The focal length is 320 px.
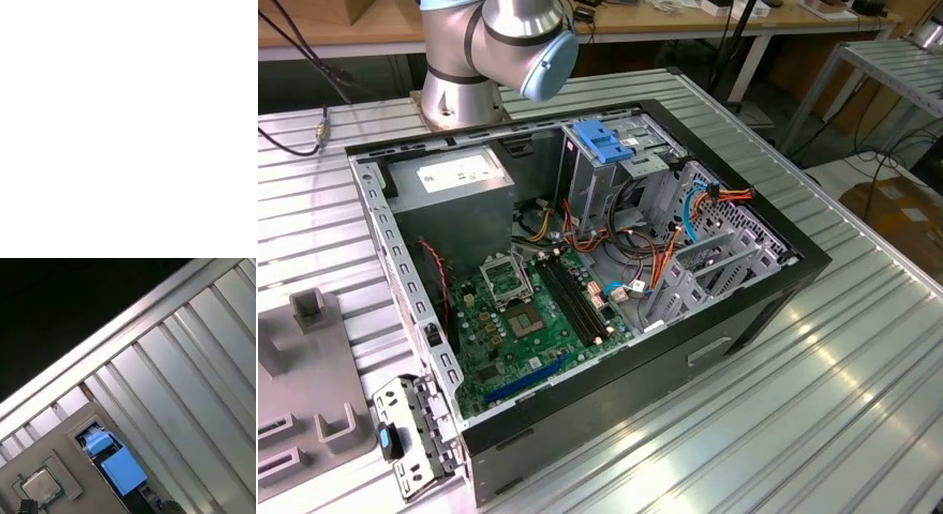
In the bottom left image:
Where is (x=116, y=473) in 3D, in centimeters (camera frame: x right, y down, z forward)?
(-0.8, 5.8, 21.1)

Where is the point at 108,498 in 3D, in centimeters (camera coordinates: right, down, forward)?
(-2.3, 12.6, 35.4)

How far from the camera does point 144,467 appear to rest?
1.225 ft

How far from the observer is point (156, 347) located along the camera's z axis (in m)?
0.386

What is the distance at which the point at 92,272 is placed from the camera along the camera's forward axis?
1.222 meters

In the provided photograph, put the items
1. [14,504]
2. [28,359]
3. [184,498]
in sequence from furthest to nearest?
[28,359]
[184,498]
[14,504]

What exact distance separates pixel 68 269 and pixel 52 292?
11.1 centimetres

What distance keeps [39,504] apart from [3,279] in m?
1.054

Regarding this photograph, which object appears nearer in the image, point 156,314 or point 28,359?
point 156,314

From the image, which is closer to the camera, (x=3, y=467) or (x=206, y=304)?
(x=3, y=467)

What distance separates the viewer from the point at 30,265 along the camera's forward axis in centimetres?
117.5

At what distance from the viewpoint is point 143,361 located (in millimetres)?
383

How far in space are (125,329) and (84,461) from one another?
0.161 meters

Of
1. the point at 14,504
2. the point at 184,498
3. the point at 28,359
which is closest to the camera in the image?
the point at 14,504

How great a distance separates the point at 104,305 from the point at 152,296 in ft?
2.863

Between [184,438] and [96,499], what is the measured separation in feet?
0.410

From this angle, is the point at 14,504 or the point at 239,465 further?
the point at 239,465

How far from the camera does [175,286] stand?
15.43 inches

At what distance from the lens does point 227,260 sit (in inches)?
16.04

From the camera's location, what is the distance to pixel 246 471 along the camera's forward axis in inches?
15.61

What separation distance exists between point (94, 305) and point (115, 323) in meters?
0.880

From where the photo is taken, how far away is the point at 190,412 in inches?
15.37

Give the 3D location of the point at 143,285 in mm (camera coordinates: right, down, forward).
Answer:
(56, -393, 1259)
